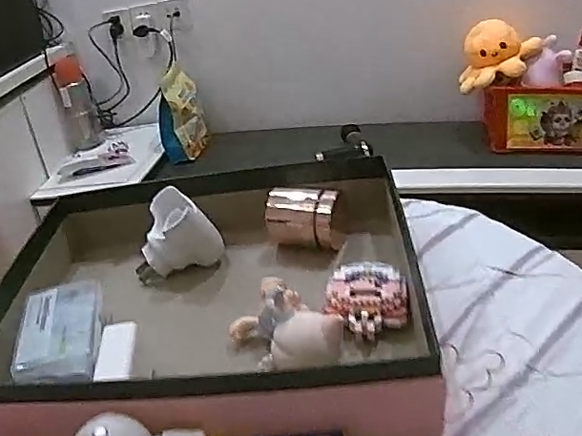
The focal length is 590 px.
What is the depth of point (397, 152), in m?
1.286
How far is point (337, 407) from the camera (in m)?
0.275
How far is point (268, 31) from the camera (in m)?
1.379
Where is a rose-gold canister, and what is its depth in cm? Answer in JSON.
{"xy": [299, 216], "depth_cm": 42.2}
